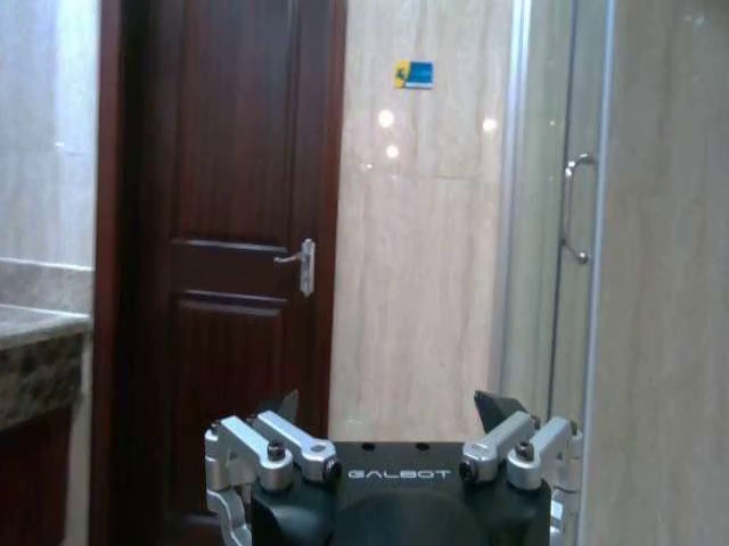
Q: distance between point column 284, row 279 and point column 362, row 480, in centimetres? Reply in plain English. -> approx 122 cm
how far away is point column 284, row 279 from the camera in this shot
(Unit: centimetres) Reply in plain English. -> 130 cm or so.
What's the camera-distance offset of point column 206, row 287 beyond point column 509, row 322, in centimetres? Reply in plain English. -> Point column 206, row 287 is 19 cm farther back.
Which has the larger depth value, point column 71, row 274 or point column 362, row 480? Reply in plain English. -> Point column 71, row 274 is deeper.
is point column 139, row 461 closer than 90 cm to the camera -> No
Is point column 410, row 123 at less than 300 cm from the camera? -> Yes
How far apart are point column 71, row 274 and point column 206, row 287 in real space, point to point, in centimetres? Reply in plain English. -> I get 44 cm.
